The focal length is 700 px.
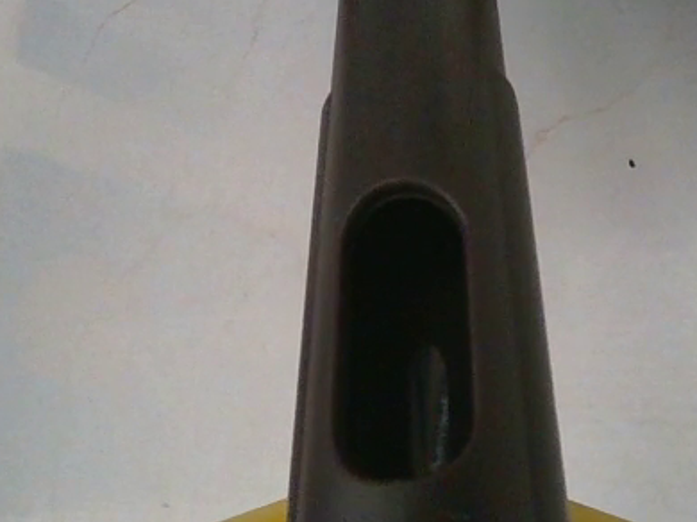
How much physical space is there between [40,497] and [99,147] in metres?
0.189

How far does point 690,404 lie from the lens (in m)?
0.161

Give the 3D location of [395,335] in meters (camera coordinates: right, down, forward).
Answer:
(0.004, 0.007, 0.062)

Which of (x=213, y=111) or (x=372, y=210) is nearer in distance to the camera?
(x=372, y=210)

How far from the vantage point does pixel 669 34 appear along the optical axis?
183 millimetres

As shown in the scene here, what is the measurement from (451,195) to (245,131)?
260mm

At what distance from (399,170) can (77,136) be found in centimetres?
40.3

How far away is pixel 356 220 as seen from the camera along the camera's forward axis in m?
0.064

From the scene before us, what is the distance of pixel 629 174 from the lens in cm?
18.3

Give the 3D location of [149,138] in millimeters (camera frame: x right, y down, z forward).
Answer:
(-99, -62, 369)

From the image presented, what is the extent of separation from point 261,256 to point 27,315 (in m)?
0.210

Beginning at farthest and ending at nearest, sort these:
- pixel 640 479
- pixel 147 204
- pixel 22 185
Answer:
pixel 22 185 > pixel 147 204 > pixel 640 479

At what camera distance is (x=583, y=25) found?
202mm

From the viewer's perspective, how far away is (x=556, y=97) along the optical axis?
0.204 meters

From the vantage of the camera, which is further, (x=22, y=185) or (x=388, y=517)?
(x=22, y=185)

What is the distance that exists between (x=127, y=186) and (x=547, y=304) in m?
0.252

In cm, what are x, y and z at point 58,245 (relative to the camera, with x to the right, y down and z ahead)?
(-16.4, -0.8, 42.0)

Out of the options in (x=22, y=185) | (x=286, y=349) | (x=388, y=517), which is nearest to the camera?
(x=388, y=517)

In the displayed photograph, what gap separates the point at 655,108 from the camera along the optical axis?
0.182 m

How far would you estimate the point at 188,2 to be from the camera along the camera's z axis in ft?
1.206

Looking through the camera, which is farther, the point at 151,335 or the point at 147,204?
the point at 147,204

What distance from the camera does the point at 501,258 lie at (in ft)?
0.198

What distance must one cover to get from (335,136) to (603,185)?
13.7 centimetres
